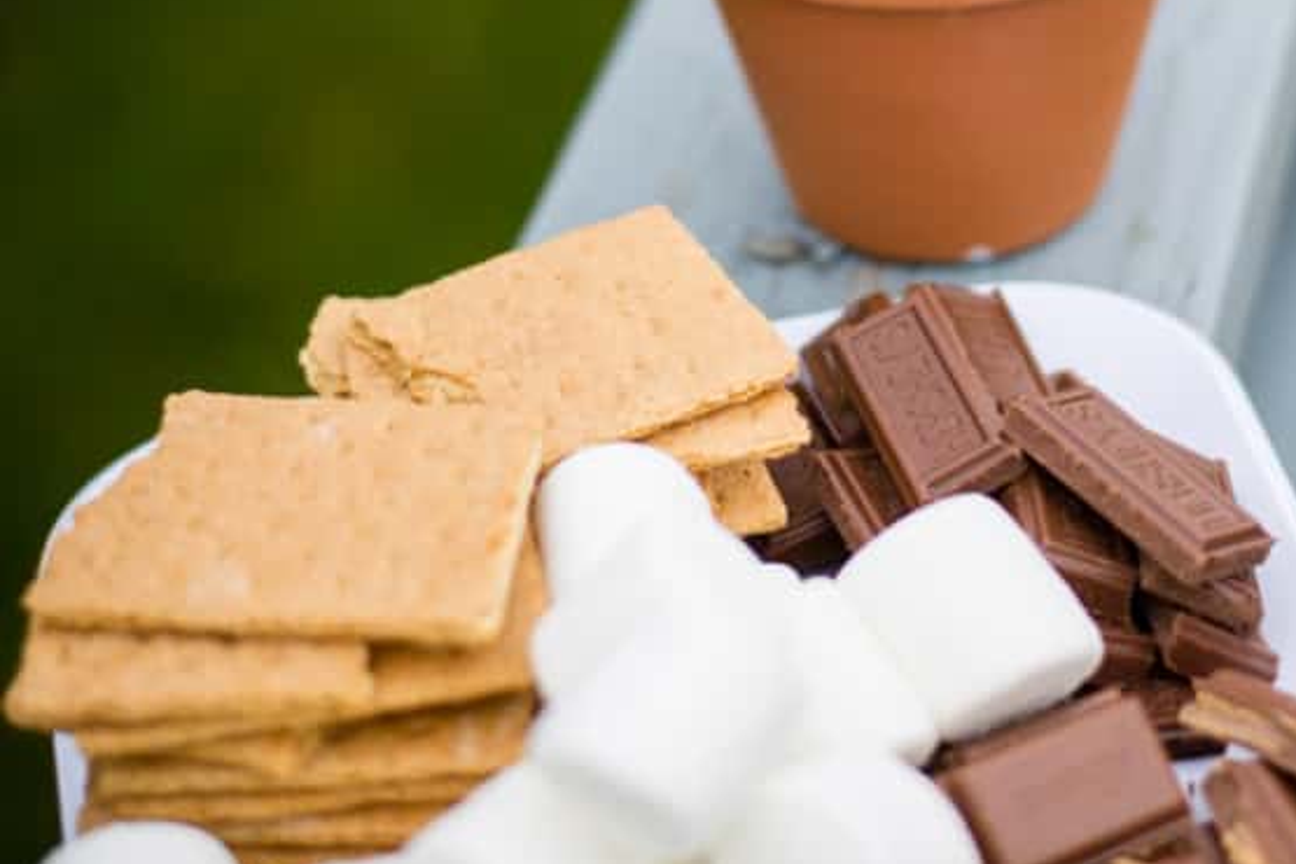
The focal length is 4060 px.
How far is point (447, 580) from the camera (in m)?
0.535
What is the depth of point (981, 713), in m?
0.549
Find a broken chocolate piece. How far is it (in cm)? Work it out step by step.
Location: (1138, 479)
Endpoints: (1014, 400), (1257, 563)
Size in the image = √((1257 - 1014)² + (563 - 400)²) = 293 px
True size ≈ 4.2 cm
Distance = focal length × true size / size in the image = 4060 × 4.2 / 293 = 58.2 cm
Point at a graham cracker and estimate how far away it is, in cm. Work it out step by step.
Location: (304, 521)
Endpoints: (54, 549), (526, 500)
Size in the image = √((526 - 54)² + (549 - 500)²) = 475 px
True size ≈ 6.4 cm
Distance = focal length × true size / size in the image = 4060 × 6.4 / 475 = 54.7 cm
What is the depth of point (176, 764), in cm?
53.8
